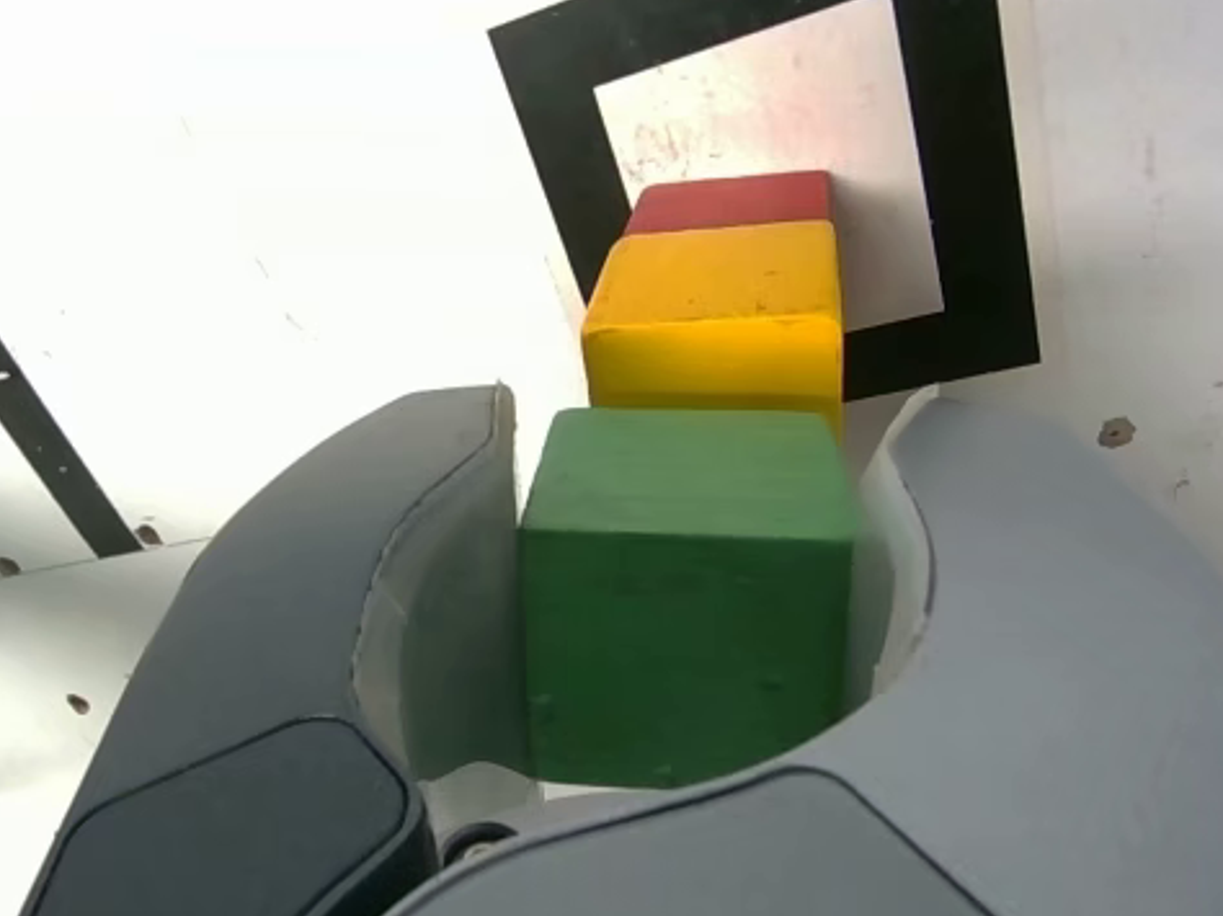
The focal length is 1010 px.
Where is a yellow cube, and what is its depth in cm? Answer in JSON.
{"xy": [708, 318], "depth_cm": 15.1}
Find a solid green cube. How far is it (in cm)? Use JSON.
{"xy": [685, 532], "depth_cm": 11.2}
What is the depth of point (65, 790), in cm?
42.4
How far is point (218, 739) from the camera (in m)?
0.074
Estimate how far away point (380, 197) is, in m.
0.242
